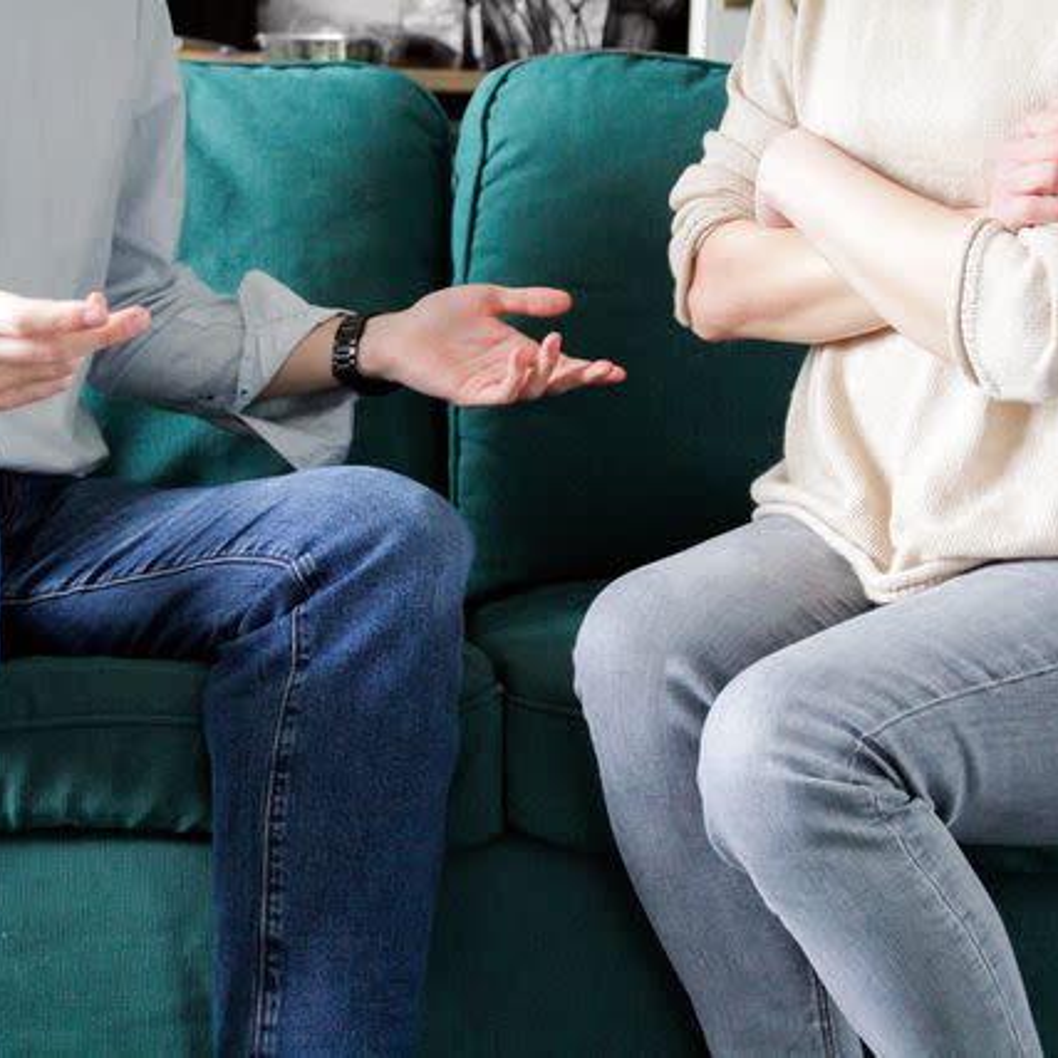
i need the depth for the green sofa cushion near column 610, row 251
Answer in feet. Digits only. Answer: 9.3
